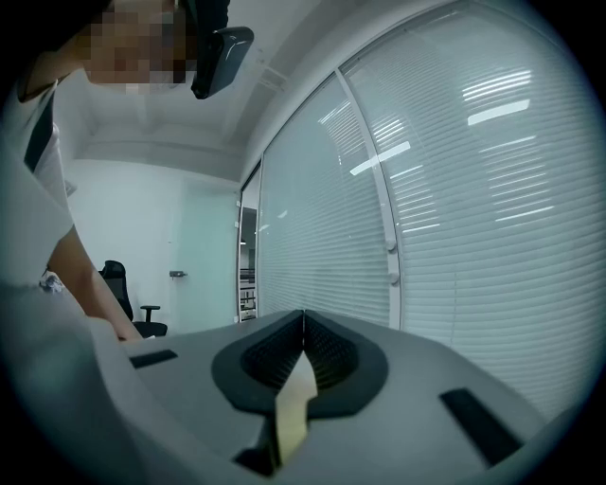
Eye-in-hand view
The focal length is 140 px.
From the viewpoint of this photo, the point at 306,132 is 0.8 m away.
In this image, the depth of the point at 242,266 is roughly 1.7 m.
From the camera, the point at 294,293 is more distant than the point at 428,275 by 0.4 m.
